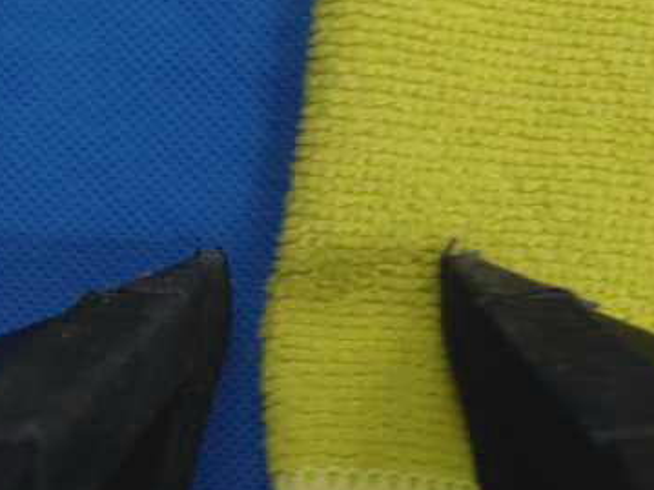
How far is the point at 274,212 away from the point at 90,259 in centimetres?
2.3

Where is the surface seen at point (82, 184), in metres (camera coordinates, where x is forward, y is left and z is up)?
(0.141, 0.030, 0.007)

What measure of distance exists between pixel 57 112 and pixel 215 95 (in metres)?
0.020

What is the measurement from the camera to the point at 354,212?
128 millimetres

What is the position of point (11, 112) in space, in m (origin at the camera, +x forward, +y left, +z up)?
(0.142, 0.039, 0.016)

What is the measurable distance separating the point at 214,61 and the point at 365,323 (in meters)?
0.038

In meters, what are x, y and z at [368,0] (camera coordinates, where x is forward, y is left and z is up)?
(0.132, -0.005, 0.028)

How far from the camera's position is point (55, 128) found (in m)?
0.142

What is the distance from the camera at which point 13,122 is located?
0.466 feet

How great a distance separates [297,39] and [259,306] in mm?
33

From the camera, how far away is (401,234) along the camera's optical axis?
0.485 feet

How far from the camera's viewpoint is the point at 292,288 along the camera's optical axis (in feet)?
0.488

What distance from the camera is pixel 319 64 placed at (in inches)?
5.22

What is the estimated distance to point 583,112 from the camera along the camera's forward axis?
0.443 ft

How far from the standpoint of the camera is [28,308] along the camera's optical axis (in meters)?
0.140

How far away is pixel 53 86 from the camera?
14.2cm

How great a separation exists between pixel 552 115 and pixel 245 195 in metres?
0.038

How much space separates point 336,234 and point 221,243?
16 mm
